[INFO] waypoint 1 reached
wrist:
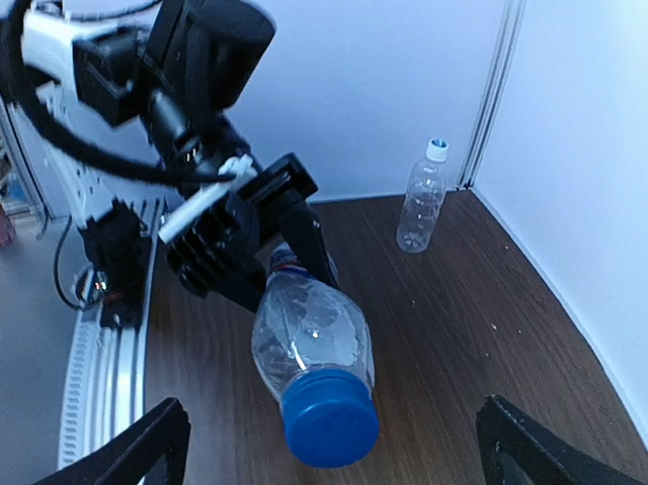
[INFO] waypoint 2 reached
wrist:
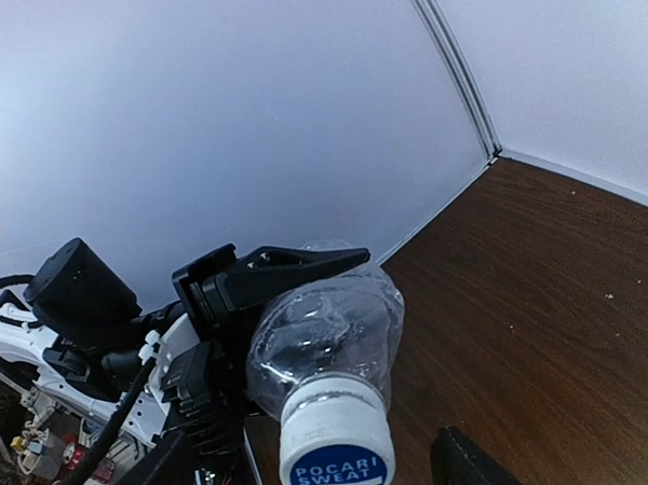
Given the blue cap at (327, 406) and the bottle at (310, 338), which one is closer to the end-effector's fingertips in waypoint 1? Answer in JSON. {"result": "blue cap"}
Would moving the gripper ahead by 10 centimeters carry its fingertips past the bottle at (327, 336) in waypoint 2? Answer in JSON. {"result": true}
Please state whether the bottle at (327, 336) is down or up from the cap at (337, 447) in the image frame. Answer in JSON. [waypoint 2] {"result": "up"}
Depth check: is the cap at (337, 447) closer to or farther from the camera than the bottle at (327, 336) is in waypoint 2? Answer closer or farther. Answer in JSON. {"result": "closer"}
